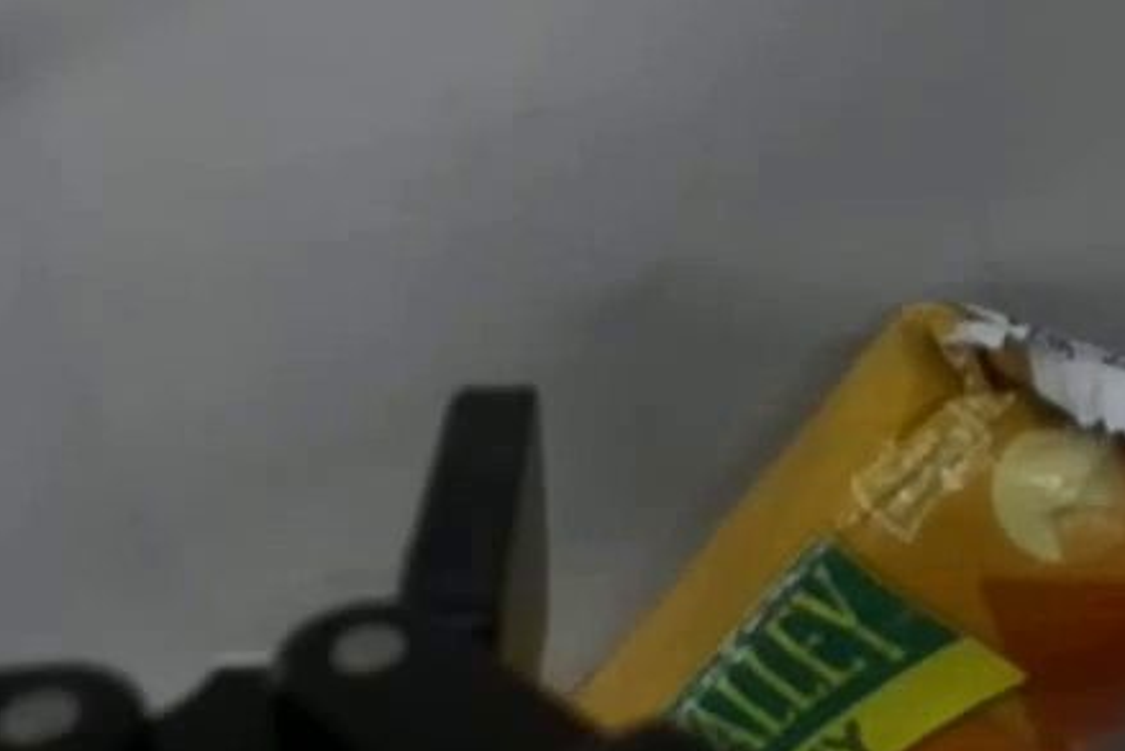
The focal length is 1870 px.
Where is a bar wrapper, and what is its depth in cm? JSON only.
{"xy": [1013, 521], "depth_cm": 17.4}
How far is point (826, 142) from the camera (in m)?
0.19
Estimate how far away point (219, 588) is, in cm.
21.3
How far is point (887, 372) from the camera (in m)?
0.18
